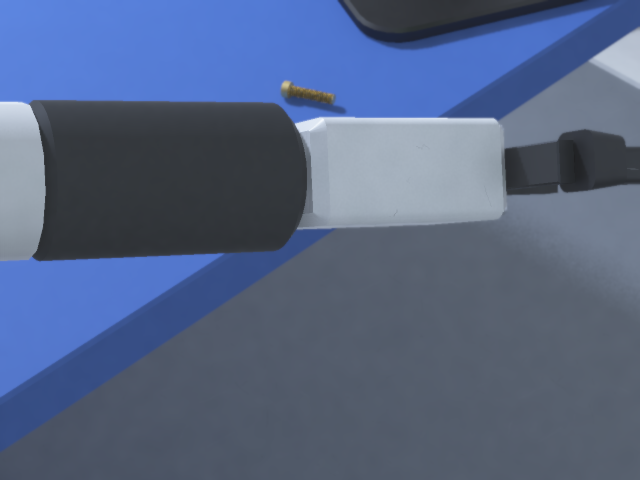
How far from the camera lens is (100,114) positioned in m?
0.355

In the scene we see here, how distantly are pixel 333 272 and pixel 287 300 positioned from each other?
8.4cm

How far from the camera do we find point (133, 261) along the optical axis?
64.3cm

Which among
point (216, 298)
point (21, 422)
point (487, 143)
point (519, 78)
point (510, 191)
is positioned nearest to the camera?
point (487, 143)

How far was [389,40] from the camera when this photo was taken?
77.6 centimetres

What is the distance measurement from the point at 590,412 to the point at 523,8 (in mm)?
992

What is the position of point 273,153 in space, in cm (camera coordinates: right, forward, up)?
(-1.3, 36.9, 2.4)

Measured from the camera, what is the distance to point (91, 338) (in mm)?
605

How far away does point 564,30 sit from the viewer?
78.2cm

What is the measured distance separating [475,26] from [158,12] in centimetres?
18.9

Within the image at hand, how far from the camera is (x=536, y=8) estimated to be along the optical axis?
79.3cm

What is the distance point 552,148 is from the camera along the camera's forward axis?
381mm

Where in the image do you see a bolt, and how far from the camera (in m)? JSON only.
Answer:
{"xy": [306, 93], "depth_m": 0.733}

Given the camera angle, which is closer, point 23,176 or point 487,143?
point 23,176

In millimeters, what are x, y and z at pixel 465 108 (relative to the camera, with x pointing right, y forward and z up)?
(79, 735, 71)

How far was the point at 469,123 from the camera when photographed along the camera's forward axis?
39.4 cm

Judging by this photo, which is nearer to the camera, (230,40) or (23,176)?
(23,176)

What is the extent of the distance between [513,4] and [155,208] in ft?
1.565
